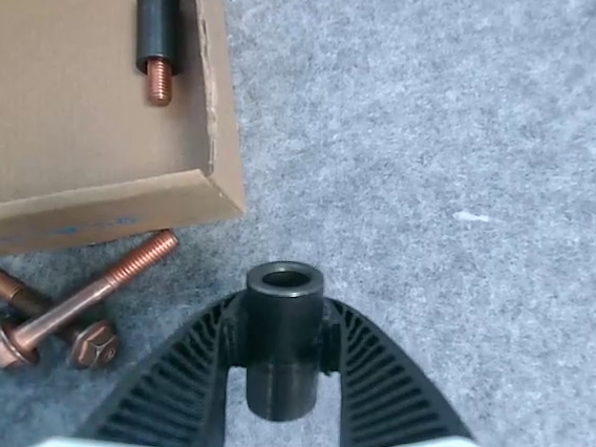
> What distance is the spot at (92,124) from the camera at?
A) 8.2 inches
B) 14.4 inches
A)
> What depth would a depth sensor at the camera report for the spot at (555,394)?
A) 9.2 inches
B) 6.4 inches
B)
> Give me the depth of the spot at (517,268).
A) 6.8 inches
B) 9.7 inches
A)
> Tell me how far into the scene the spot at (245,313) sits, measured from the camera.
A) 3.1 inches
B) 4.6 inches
B)
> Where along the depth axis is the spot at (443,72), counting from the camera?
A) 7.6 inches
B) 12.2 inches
A)
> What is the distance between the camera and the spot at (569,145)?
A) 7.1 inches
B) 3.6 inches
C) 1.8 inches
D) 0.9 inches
A)
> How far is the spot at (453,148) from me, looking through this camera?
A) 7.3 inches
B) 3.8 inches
A)
